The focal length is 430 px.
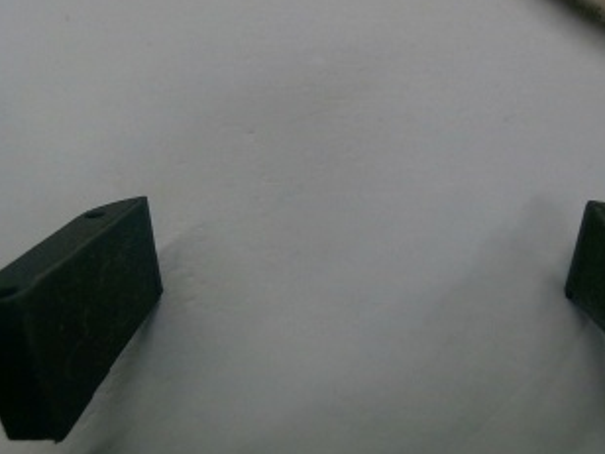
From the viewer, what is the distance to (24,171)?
11.5cm

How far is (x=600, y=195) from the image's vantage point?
105mm

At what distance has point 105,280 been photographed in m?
0.07

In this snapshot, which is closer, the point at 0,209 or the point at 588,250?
the point at 588,250

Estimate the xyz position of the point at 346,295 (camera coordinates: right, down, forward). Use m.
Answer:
(0.010, 0.016, 0.097)

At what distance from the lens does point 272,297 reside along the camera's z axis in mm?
98

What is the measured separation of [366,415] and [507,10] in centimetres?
12.9

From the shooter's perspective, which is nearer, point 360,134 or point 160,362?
point 160,362

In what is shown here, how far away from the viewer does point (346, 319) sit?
0.10m

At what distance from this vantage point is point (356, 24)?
13.2 cm

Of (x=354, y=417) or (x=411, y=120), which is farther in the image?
(x=411, y=120)

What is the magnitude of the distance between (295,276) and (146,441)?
0.04m

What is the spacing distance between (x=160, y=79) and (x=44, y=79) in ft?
0.11

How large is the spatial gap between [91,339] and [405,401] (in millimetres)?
61

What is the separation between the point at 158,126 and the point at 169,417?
0.07m

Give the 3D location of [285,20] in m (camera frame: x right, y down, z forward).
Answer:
(-0.005, -0.065, 0.134)

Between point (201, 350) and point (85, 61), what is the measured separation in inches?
3.66

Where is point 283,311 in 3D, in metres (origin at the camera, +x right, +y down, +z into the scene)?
(-0.004, 0.019, 0.097)

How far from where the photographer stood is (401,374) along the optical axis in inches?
3.53

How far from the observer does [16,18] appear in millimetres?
138

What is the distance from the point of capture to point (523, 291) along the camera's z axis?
9.5 cm
